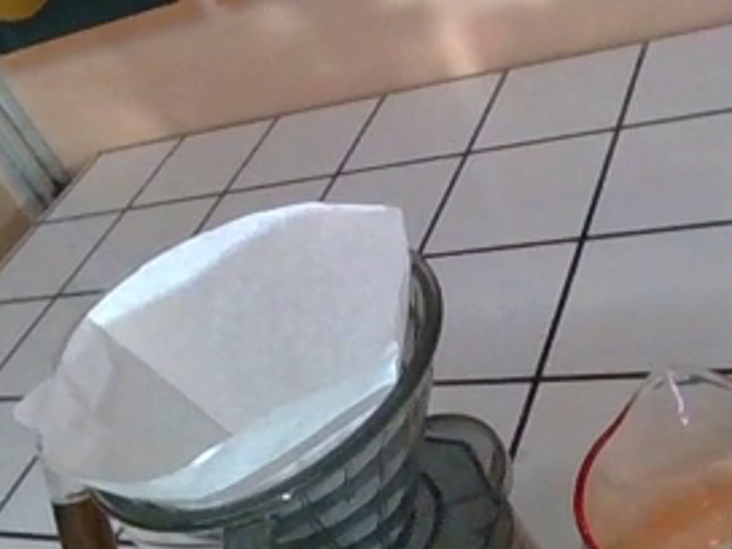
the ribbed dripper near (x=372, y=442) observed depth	24.6 centimetres
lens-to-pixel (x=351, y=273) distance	27.9 centimetres
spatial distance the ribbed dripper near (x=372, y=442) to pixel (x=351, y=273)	5.1 centimetres
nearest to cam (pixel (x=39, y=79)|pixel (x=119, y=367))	pixel (x=119, y=367)
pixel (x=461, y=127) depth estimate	69.9 centimetres
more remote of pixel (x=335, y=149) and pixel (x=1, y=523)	pixel (x=335, y=149)
